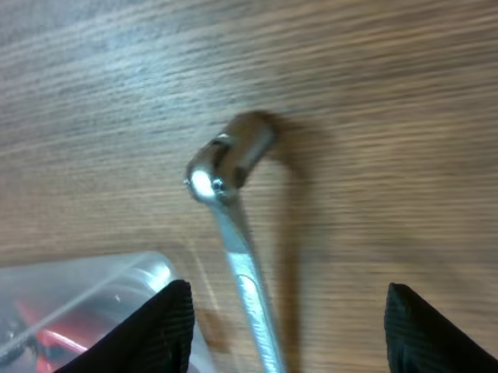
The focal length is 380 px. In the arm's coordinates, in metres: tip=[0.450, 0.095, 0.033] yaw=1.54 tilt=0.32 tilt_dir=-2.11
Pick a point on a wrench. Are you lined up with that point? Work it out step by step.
Wrench: pixel (219, 167)
Where the gripper would land: (323, 226)
Offset right in the image ≈ -0.023 m
Offset up in the image ≈ 0.028 m
Image right, in the arm's axes = (cos(yaw), sin(yaw)) = (cos(1.54), sin(1.54)) = (0.031, 1.000)
Image up, in the arm's axes = (-sin(yaw), cos(yaw)) = (-1.000, 0.031)
Move = offset right * image right + offset up * image up = -0.023 * (0.031, 1.000) + 0.028 * (-1.000, 0.031) = (-0.029, -0.022) m
Goal = tip + move = (0.450, 0.095) + (-0.029, -0.022) = (0.421, 0.073) m
Distance to move = sqrt((-0.029)^2 + (-0.022)^2) = 0.036 m
Lined up (within 0.02 m)? 0.036 >= 0.02, so no
